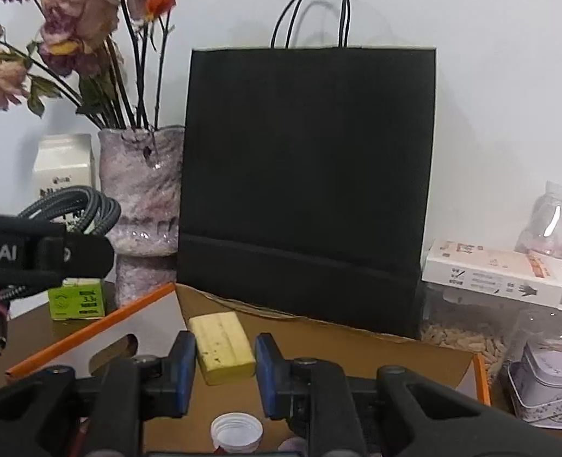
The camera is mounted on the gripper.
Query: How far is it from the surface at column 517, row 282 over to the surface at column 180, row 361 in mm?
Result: 300 millimetres.
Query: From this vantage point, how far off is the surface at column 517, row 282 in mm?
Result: 297 millimetres.
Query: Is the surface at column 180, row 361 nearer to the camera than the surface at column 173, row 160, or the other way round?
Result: The surface at column 180, row 361.
